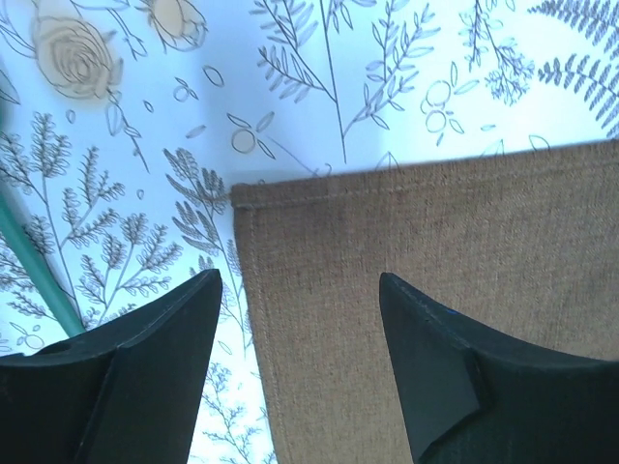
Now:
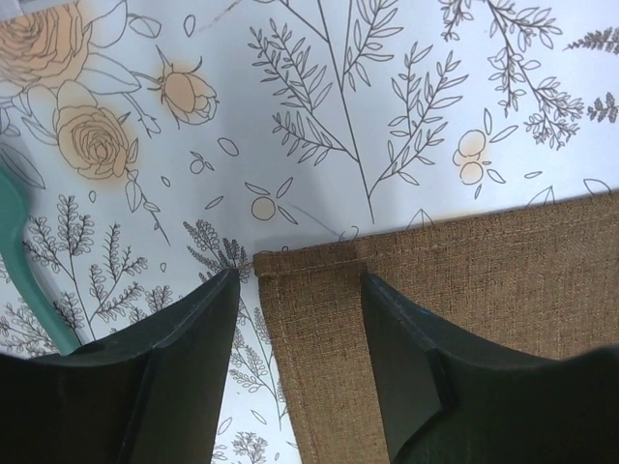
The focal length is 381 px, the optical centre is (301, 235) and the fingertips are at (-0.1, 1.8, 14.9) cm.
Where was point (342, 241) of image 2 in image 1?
[315, 177]
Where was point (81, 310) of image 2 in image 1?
[52, 235]
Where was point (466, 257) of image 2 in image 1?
[425, 200]
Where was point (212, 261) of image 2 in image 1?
[189, 191]
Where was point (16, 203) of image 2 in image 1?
out of view
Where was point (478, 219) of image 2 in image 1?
[438, 165]
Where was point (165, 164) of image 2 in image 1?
[149, 89]
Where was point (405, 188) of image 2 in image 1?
[377, 130]
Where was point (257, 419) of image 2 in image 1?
[223, 349]
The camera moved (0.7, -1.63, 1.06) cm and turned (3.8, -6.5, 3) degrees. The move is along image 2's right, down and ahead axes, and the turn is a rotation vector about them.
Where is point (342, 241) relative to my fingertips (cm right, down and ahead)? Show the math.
In image 1: (315, 177)
Lens distortion: small
Without the rotation = (315, 177) rotated by (-3.8, 6.5, -3) degrees = (356, 200)
Disparity in y = 200 − 241 = -41 px
Pixels from centre = 200 − 235 = -35 px
Depth = (focal length × move down − pixels from centre × move ahead) / disparity = (381 × (-1.63) − (-35) × 1.06) / (-41) = (-621.03 − (-37.1)) / (-41) = -583.93 / (-41) = 14.2 cm
Right of the camera = (x − centre x) × depth / focal length = (342 − 301) × 14.2 / 381 = 1.5 cm
Down from the camera = (y − centre y) × depth / focal length = (241 − 235) × 14.2 / 381 = 0.2 cm
Offset = (right, down, depth) − fingertips = (1.5, 0.2, 14.2) − (-0.1, 1.8, 14.9) = (1.6, -1.6, -0.7) cm
Between the fingers? maybe
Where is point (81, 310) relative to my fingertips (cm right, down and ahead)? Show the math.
In image 1: (52, 235)
Lens distortion: small
Without the rotation = (52, 235) rotated by (-3.8, 6.5, -3) degrees = (110, 271)
Disparity in y = 271 − 310 = -39 px
Pixels from centre = 271 − 235 = 36 px
Depth = (focal length × move down − pixels from centre × move ahead) / disparity = (381 × (-1.63) − 36 × 1.06) / (-39) = (-621.03 − 38.16) / (-39) = -659.19 / (-39) = 16.9 cm
Right of the camera ≈ -9.9 cm
Down from the camera ≈ 3.4 cm
Offset = (right, down, depth) − fingertips = (-9.9, 3.4, 16.9) − (-0.1, 1.8, 14.9) = (-9.8, 1.6, 2.0) cm
Between the fingers? no
